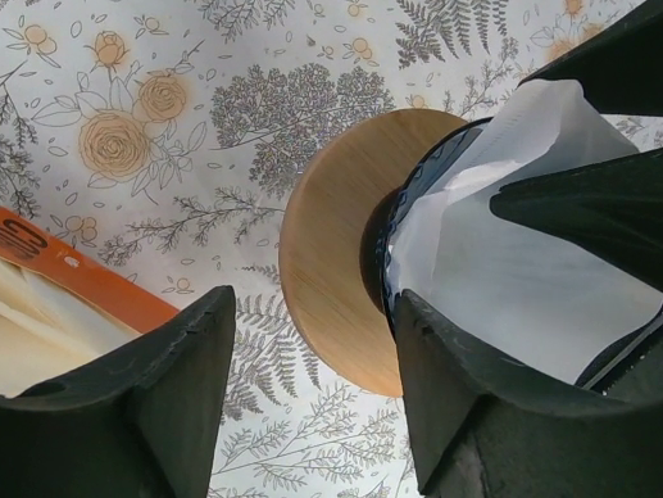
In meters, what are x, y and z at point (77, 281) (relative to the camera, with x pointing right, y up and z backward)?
(-0.129, -0.017, -0.251)

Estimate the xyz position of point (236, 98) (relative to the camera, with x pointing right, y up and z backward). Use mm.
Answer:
(-61, 97, -317)

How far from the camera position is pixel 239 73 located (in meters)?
0.316

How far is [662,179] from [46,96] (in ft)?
0.964

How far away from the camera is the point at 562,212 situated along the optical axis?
0.147m

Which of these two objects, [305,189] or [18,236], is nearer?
[305,189]

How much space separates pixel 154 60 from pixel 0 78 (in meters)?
0.083

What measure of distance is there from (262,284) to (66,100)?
0.527 feet

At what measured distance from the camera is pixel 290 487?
349 mm

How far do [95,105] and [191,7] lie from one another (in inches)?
3.37

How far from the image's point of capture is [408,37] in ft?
1.190

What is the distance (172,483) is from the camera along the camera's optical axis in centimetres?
8.9

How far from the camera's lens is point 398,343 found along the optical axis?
0.470 ft

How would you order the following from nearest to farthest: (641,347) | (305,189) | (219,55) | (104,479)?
(104,479) < (305,189) < (219,55) < (641,347)

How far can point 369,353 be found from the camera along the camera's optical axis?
19.9cm

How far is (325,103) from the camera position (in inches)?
13.42

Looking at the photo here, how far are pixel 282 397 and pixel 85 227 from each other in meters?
0.168

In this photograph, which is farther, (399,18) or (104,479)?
(399,18)

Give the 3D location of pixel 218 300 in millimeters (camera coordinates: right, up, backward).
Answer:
(-29, -13, -130)

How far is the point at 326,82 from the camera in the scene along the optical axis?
0.340 m

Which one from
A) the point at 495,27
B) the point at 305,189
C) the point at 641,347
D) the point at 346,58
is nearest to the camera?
the point at 305,189

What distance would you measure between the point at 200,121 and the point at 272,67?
6.0cm

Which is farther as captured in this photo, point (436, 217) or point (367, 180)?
point (367, 180)
